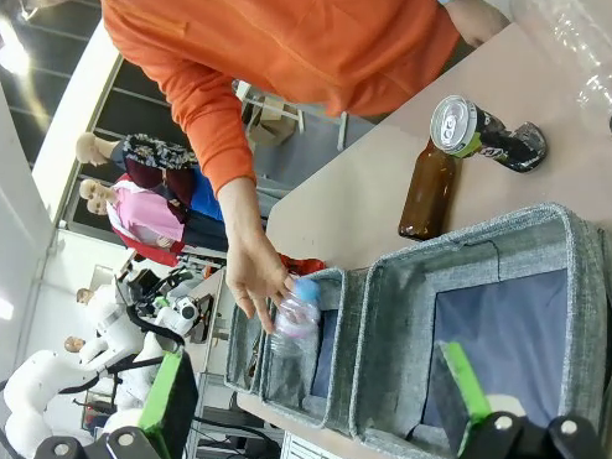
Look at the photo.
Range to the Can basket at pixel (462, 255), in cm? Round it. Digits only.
48
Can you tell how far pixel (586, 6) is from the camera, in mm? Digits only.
399
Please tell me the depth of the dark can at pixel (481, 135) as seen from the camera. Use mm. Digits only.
392
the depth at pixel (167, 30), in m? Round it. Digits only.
0.70
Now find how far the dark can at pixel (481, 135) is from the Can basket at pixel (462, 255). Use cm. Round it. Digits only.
15
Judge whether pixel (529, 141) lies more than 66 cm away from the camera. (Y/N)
N
